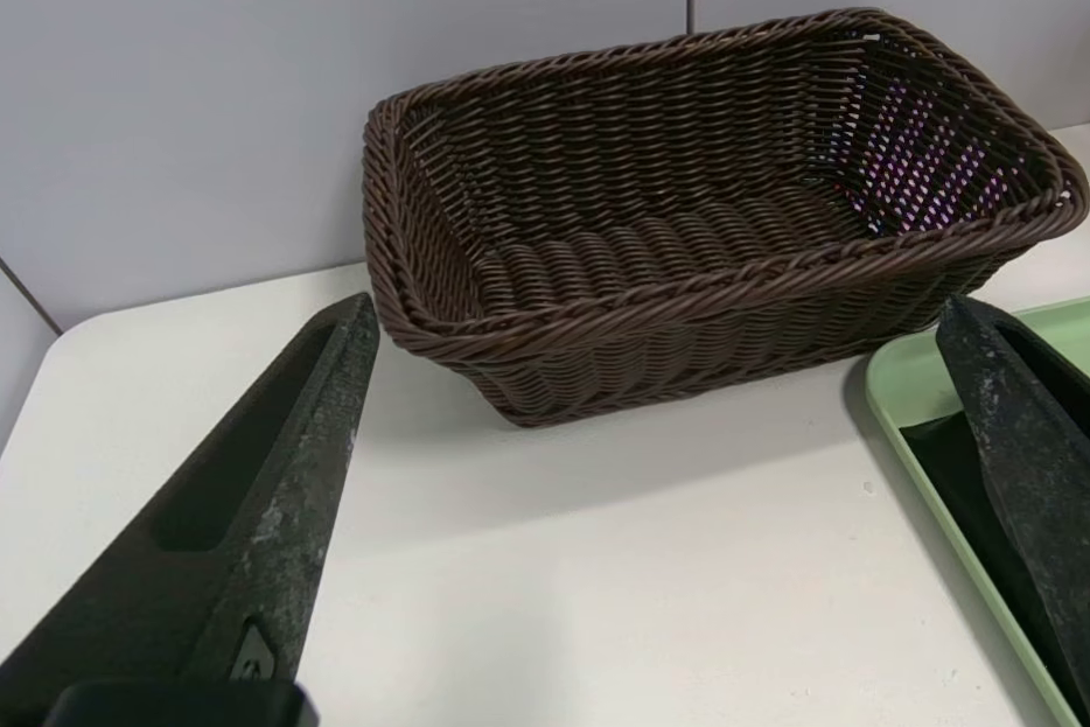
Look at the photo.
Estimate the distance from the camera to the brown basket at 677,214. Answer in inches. 18.0
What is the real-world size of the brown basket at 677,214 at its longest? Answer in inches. 11.6
